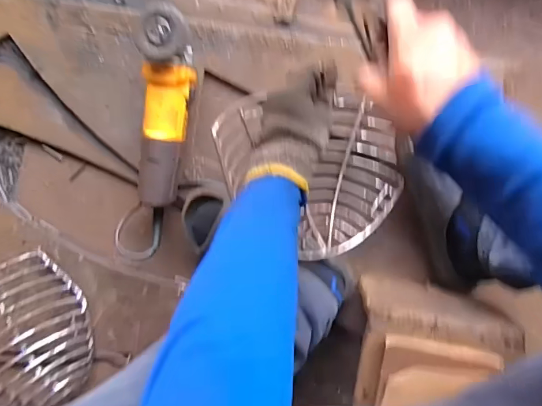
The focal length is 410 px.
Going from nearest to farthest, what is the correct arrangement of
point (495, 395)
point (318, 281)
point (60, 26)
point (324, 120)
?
1. point (495, 395)
2. point (324, 120)
3. point (318, 281)
4. point (60, 26)

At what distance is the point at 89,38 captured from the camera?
619mm

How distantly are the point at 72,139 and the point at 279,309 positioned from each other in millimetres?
480

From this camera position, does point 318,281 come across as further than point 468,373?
Yes

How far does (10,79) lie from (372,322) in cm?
64.2

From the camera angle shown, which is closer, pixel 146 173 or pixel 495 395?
pixel 495 395

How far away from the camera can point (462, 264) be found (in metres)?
0.568

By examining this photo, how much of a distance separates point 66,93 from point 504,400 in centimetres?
68.2

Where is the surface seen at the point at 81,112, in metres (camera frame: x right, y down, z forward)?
(-0.293, -0.143, 0.648)

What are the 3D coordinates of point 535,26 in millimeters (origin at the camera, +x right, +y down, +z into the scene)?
(410, -273, 592)

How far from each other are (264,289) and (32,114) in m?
0.515

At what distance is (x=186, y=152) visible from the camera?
2.079 feet

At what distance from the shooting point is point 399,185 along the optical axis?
0.590 meters

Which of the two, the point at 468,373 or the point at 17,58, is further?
the point at 17,58

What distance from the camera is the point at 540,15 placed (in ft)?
1.934

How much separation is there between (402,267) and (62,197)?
54.7 centimetres

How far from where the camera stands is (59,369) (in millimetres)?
653

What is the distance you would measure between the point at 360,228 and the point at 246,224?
11.15 inches

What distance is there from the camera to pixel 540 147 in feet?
0.816

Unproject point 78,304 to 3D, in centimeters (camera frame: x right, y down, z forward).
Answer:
(-29.7, 15.5, 68.0)

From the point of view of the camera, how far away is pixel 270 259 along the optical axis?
0.364 metres

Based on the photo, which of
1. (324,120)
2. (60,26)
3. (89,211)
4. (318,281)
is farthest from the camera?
(89,211)

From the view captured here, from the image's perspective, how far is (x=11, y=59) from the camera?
63.8 centimetres
